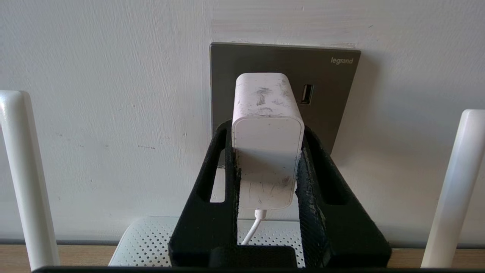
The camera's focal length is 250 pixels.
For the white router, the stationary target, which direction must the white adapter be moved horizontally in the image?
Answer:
left
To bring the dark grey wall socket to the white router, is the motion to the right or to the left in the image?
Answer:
left
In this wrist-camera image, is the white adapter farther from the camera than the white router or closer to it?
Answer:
closer
